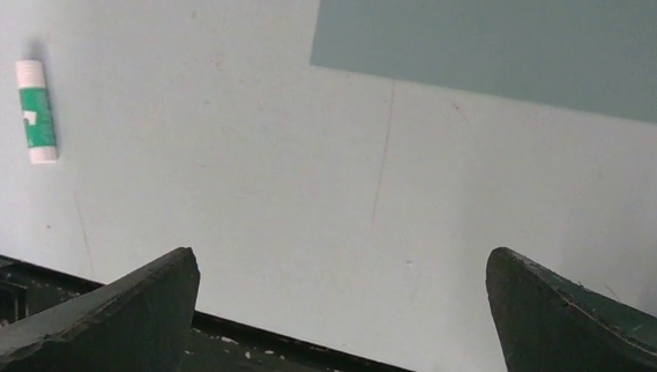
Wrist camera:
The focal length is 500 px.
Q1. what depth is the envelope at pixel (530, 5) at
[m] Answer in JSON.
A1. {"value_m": 0.276}

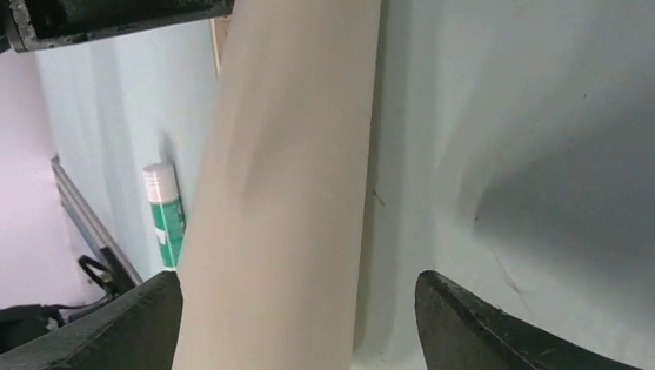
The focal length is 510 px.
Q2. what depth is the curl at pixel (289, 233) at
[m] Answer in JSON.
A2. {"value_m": 0.158}

